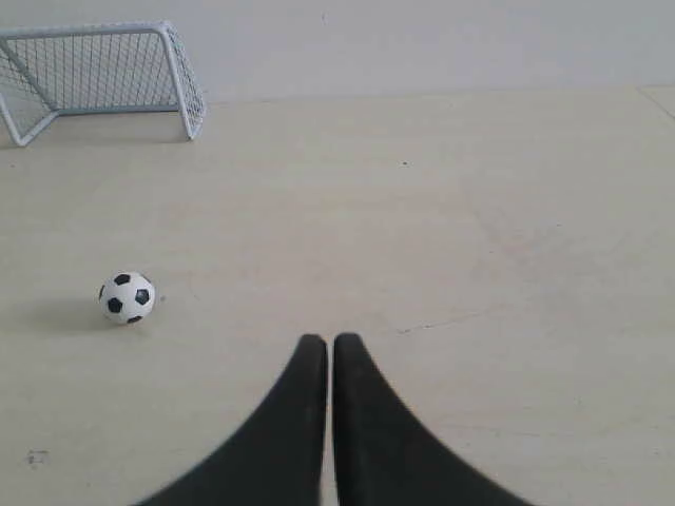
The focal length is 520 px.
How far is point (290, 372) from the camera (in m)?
0.095
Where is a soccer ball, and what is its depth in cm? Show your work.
Pixel: (128, 294)
Endpoints: (108, 279), (145, 315)
Span in the image = √((145 − 108)² + (315 − 279)²) = 52 px
Actual span ≈ 3.4 cm
Distance = focal length × actual span ÷ span in the image = 520 × 3.4 ÷ 52 = 34.0 cm
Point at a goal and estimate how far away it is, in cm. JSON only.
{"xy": [130, 67], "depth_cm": 61.4}
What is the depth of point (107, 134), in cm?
60.7
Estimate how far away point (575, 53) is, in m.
0.618
